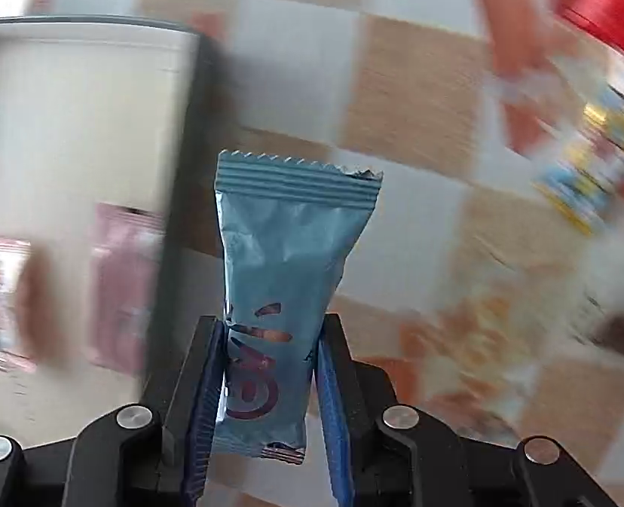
[request] Can the camera see the blue snack packet right now?
[reply] yes
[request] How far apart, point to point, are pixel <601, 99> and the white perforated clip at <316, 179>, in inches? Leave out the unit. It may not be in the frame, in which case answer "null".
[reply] null
[request] Depth of the box at <53, 117> from the viewer, in inches? Leave out the unit. It may not be in the frame, in which case answer "null".
[reply] 10.8
